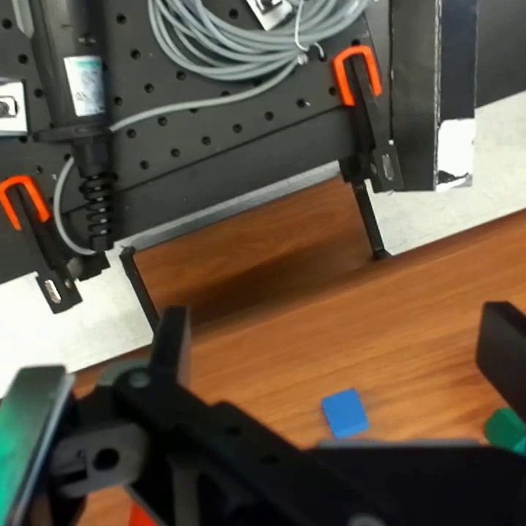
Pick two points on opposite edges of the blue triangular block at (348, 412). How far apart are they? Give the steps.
Real size ≈ 3.3 cm
Endpoints: (325, 422), (364, 407)
Apparent size = √((364 − 325)² + (422 − 407)²) = 42 px
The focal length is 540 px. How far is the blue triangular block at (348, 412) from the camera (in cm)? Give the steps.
Depth = focal length × real size / apparent size = 540 × 3.3 / 42 = 42.4 cm
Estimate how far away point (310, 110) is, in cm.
41.3
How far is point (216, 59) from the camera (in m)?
0.393
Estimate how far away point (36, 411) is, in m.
0.101
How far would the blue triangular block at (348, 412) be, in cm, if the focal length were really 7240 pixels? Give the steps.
Depth = focal length × real size / apparent size = 7240 × 3.3 / 42 = 568.9 cm
